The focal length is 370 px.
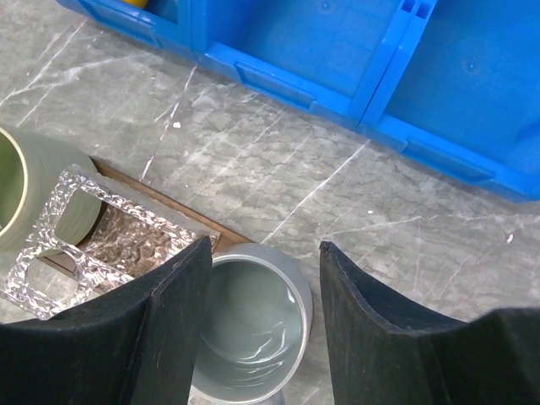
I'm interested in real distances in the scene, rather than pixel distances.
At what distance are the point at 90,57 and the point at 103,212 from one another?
0.164m

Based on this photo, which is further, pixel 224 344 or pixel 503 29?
pixel 503 29

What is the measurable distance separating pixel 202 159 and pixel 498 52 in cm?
30.2

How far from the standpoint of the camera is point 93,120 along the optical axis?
36.3cm

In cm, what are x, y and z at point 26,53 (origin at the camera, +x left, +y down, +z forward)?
(24.9, -15.2, 37.4)

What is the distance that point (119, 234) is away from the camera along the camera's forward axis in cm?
31.8

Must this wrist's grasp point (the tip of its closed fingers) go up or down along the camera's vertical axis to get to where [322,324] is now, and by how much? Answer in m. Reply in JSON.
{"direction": "down", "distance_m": 0.093}

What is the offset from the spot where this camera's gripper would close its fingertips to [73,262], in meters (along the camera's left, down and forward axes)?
(0.126, 0.021, 0.092)

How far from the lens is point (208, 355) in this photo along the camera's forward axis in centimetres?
26.4

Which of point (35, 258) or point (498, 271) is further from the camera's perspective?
point (498, 271)

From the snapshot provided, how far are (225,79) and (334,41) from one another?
11.2 cm

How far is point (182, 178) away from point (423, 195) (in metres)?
0.228

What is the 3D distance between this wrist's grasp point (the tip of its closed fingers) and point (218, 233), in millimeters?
166

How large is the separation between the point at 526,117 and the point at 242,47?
0.275m

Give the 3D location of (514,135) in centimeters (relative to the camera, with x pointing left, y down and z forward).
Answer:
(-22.7, -6.2, 33.3)

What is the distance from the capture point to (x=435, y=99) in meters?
0.342

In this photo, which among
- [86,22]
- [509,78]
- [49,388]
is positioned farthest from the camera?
[86,22]

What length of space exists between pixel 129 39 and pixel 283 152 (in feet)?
0.641

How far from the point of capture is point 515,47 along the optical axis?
0.343m

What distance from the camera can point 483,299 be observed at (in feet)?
1.067

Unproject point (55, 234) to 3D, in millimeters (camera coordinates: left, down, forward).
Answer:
(142, 21, 243)

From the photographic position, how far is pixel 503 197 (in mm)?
307

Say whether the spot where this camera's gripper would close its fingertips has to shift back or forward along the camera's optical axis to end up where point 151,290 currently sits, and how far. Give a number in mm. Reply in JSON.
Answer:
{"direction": "back", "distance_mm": 58}

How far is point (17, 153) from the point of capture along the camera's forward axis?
310 millimetres

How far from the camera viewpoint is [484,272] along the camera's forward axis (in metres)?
0.327

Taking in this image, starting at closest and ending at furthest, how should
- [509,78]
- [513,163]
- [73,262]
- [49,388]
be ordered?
[49,388] < [73,262] < [513,163] < [509,78]

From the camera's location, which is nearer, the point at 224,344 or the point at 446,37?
the point at 224,344
